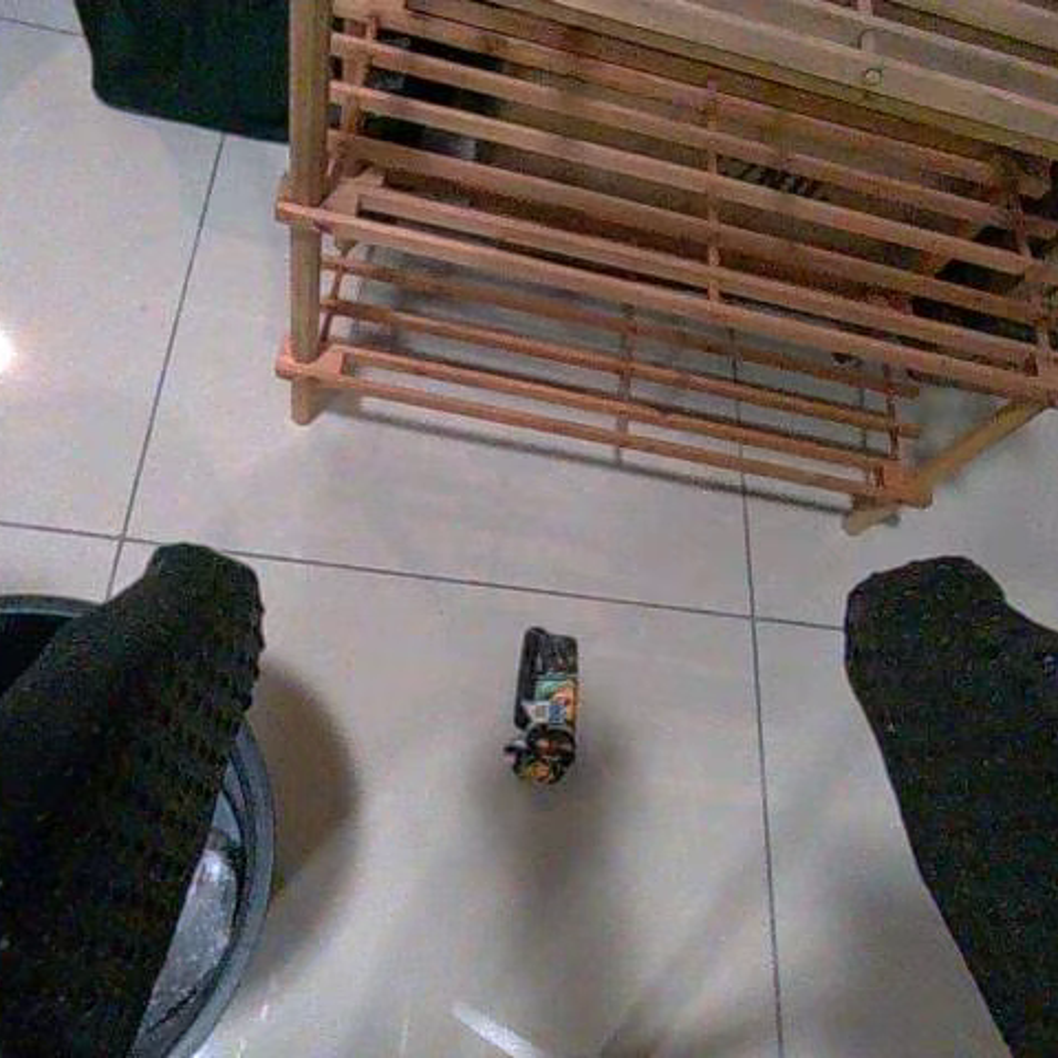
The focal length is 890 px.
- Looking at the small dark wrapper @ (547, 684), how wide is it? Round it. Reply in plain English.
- Around 5 centimeters, I'd say.
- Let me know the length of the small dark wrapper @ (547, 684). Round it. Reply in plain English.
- Looks like 12 centimeters.
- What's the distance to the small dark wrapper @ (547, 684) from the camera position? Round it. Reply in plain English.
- The camera is 70 centimeters from the small dark wrapper @ (547, 684).
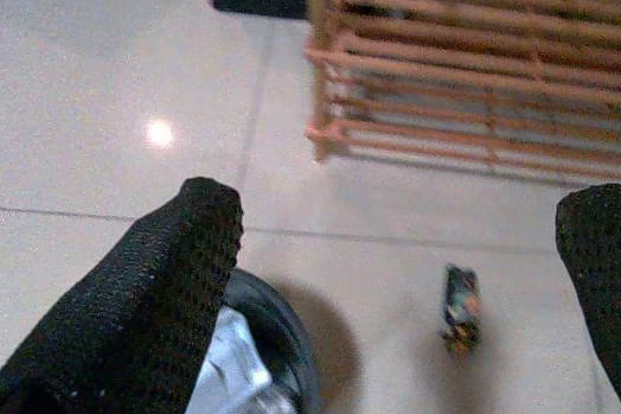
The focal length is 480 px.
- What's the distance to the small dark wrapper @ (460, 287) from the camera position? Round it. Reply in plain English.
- The camera is 68 centimeters from the small dark wrapper @ (460, 287).
